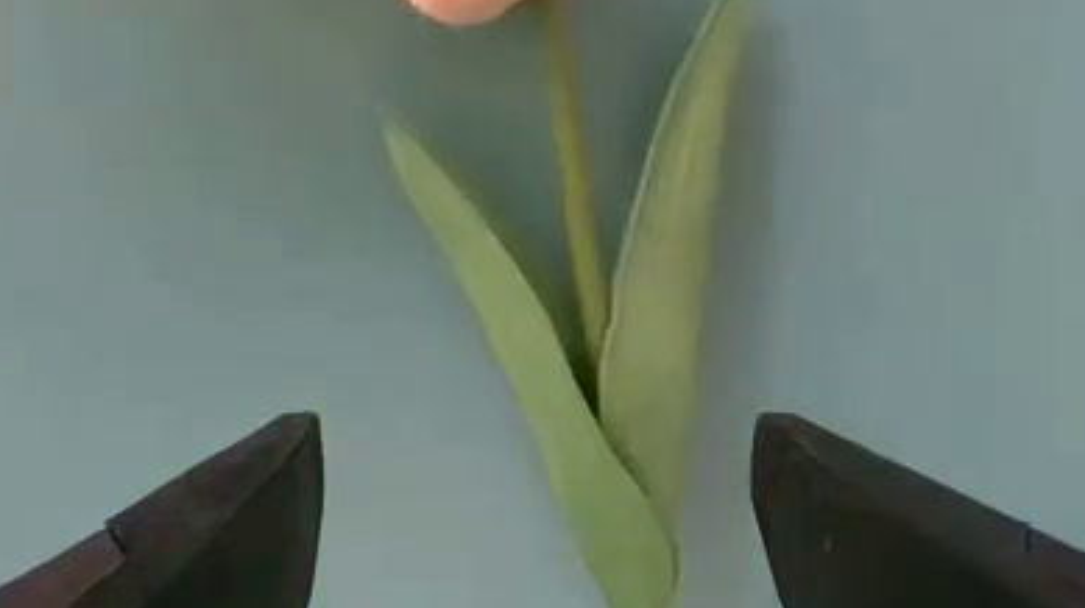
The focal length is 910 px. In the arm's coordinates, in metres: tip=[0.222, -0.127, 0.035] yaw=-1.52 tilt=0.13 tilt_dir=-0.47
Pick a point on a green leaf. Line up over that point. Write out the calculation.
Green leaf: pixel (642, 375)
Spot straight below the gripper: (509, 354)
Error right in the image ≈ 0.023 m
Error up in the image ≈ -0.004 m
Image right, in the arm's axes = (cos(yaw), sin(yaw)) = (cos(-1.52), sin(-1.52)) = (0.051, -0.999)
Image up, in the arm's axes = (-sin(yaw), cos(yaw)) = (0.999, 0.051)
Move = error right * image right + error up * image up = 0.023 * (0.051, -0.999) + (-0.004) * (0.999, 0.051) = (-0.003, -0.023) m
New position = tip + move = (0.222, -0.127) + (-0.003, -0.023) = (0.219, -0.150) m
Length of the move = sqrt((-0.003)^2 + (-0.023)^2) = 0.023 m
Lined up to begin with (within 0.02 m)? 0.023 >= 0.02, so no
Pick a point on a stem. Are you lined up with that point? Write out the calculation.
Stem: pixel (575, 129)
Spot straight below the gripper: (509, 354)
Error right in the image ≈ 0.011 m
Error up in the image ≈ 0.037 m
Image right, in the arm's axes = (cos(yaw), sin(yaw)) = (cos(-1.52), sin(-1.52)) = (0.051, -0.999)
Image up, in the arm's axes = (-sin(yaw), cos(yaw)) = (0.999, 0.051)
Move = error right * image right + error up * image up = 0.011 * (0.051, -0.999) + 0.037 * (0.999, 0.051) = (0.038, -0.009) m
New position = tip + move = (0.222, -0.127) + (0.038, -0.009) = (0.260, -0.136) m
Length of the move = sqrt(0.038^2 + (-0.009)^2) = 0.039 m
Lined up (within 0.02 m)? 0.039 >= 0.02, so no
